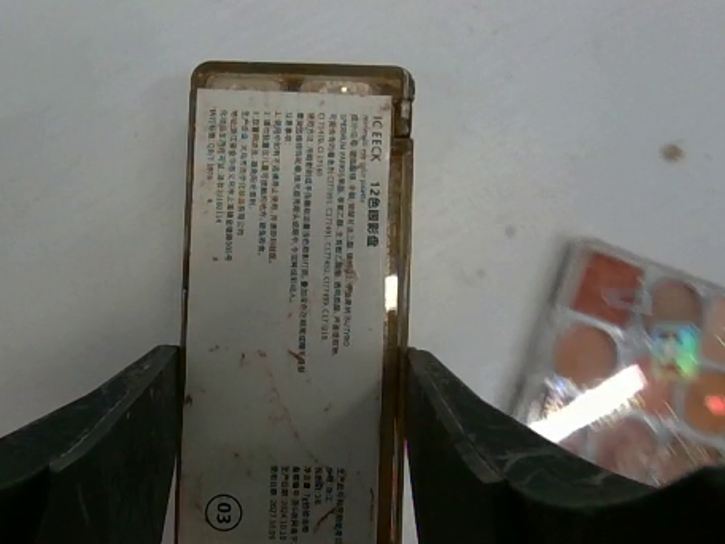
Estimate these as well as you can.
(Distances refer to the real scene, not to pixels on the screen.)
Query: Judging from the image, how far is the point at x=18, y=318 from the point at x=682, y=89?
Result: about 0.206m
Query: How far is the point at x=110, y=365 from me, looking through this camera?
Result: about 0.170m
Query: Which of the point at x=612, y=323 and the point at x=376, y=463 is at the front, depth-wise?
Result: the point at x=376, y=463
